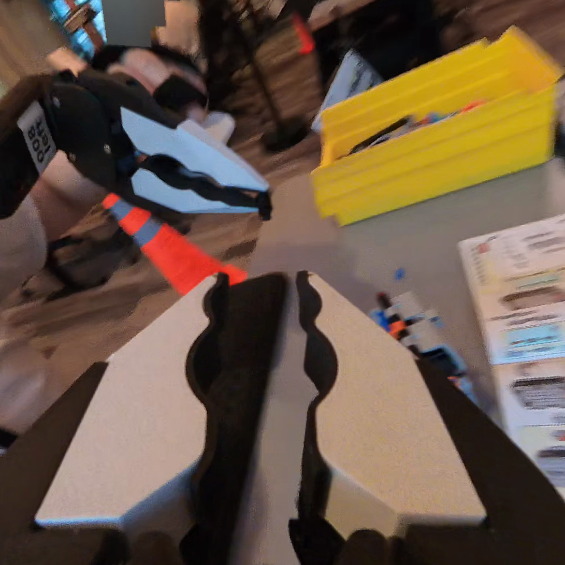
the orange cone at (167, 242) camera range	1.64 m
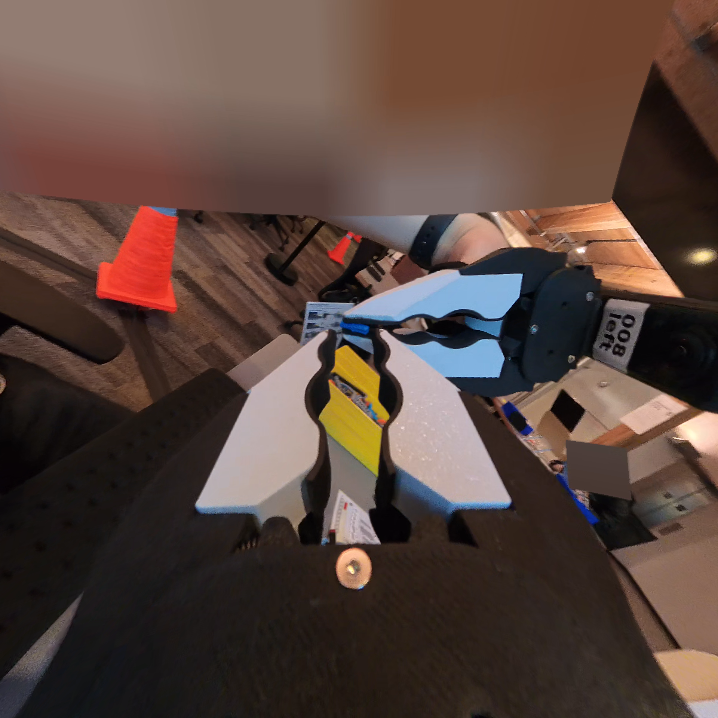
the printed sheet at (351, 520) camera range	0.53 m
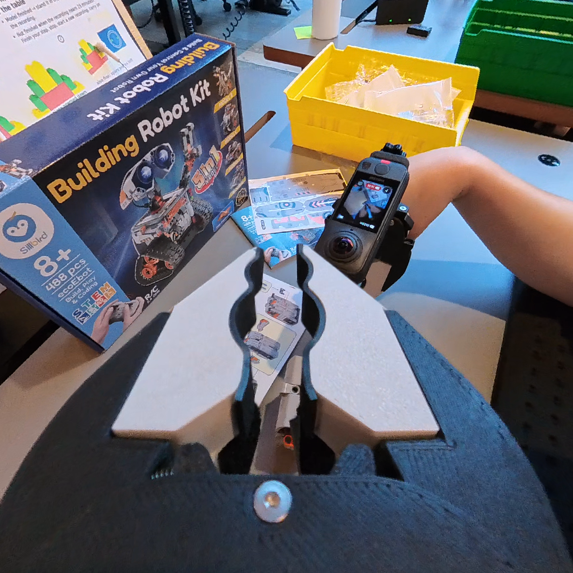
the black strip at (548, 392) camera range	0.34 m
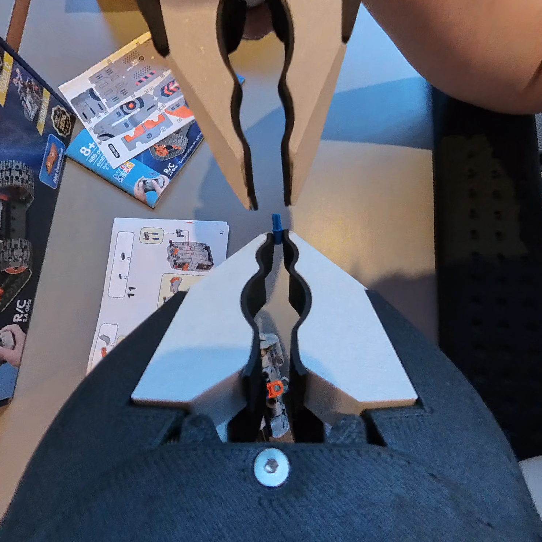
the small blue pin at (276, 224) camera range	0.15 m
